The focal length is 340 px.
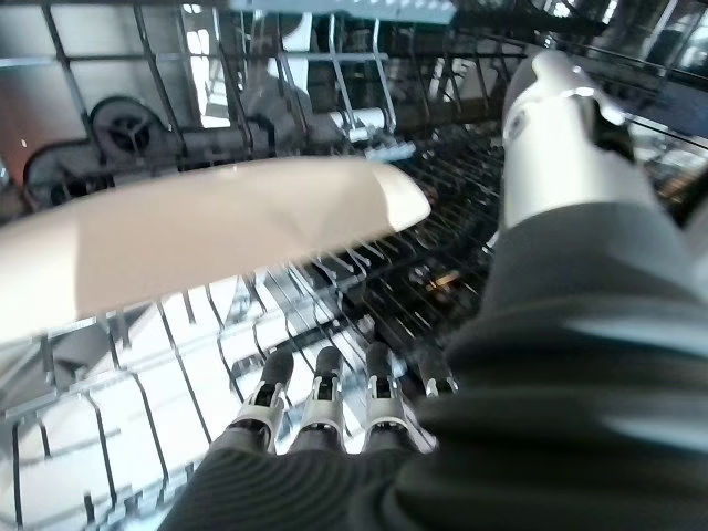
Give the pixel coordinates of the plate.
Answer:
[222,238]

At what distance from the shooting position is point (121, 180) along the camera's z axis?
0.612 feet
